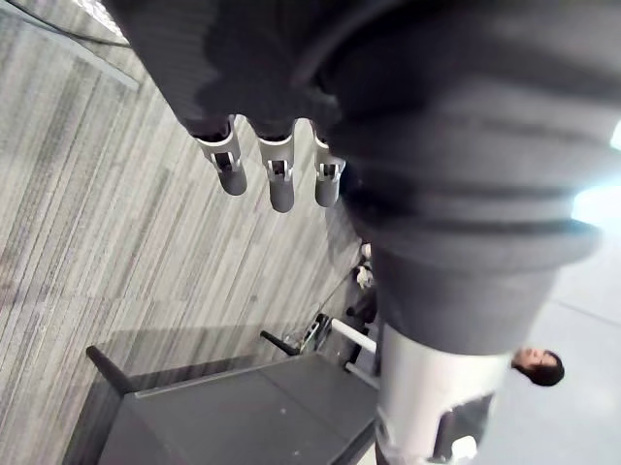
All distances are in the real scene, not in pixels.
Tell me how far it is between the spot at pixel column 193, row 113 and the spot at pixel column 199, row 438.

about 620mm

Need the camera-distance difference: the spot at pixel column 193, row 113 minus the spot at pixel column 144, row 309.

about -683mm

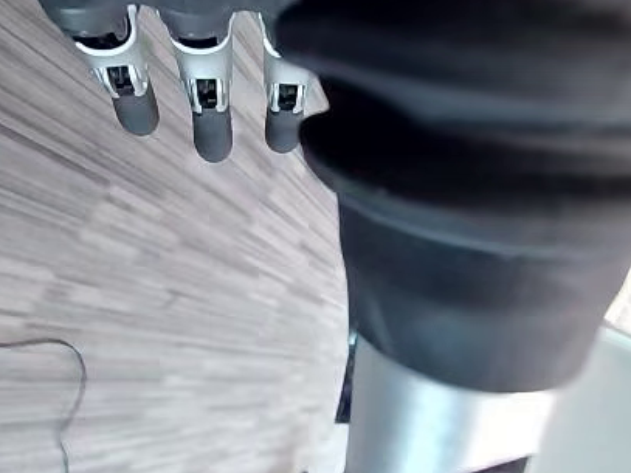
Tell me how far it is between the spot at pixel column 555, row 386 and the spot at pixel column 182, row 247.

about 1009mm

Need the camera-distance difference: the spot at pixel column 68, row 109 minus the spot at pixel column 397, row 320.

about 588mm

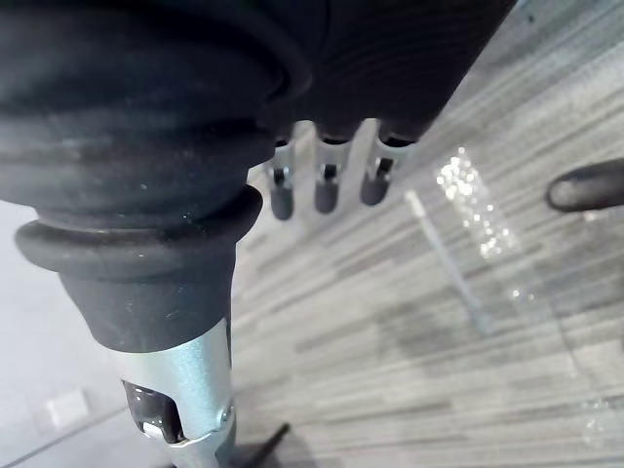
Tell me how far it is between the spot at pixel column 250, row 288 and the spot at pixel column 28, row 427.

about 659mm

